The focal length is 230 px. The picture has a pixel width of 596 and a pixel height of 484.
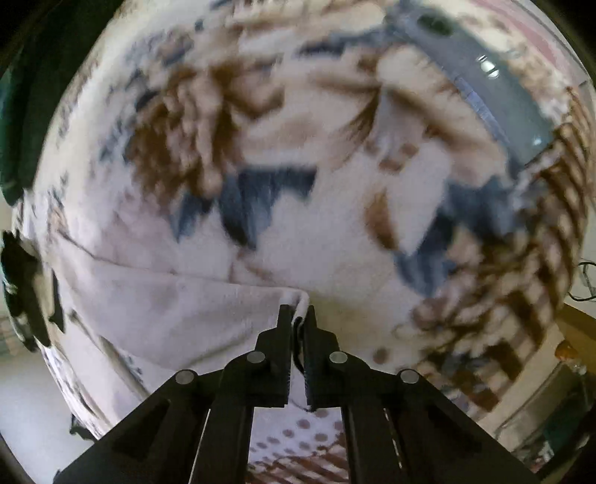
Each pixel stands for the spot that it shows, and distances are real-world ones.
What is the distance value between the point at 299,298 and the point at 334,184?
56mm

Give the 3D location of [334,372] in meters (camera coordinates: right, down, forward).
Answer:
(0.013, 0.042, 0.069)

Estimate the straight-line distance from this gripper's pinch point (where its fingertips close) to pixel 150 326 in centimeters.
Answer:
11.6

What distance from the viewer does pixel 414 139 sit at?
8.6 cm

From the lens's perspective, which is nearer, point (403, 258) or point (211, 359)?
point (403, 258)

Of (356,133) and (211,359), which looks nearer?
(356,133)

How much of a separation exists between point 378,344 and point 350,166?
0.280ft

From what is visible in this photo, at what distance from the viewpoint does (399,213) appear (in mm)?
92

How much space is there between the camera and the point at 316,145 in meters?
0.097

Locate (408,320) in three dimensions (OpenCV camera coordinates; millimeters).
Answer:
(53, 34, 95)

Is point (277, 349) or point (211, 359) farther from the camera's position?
point (211, 359)

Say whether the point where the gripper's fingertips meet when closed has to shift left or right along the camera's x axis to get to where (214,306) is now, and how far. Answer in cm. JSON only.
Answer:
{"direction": "left", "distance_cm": 4.9}

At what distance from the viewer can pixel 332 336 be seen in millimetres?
87

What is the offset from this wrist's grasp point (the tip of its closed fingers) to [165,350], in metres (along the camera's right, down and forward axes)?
(-0.100, 0.039, 0.009)

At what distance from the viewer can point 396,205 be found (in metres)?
0.092

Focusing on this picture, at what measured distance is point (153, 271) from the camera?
0.131 m

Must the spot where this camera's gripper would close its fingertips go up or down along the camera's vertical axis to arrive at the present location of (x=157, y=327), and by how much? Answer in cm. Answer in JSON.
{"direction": "down", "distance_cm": 2.1}

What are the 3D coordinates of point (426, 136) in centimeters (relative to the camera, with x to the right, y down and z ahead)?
(6.1, -5.3, 8.4)

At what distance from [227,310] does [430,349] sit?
0.371 feet

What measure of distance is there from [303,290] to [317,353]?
0.114 feet

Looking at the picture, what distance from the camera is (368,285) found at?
0.098 m

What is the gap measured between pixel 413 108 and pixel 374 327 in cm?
10.8

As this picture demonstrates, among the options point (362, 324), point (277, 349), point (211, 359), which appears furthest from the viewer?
point (211, 359)

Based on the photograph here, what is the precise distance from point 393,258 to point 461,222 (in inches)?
1.53

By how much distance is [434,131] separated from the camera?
3.25 inches

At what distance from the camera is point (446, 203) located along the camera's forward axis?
8.6cm

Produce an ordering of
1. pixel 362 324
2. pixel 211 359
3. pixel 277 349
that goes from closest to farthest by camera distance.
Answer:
pixel 277 349
pixel 362 324
pixel 211 359
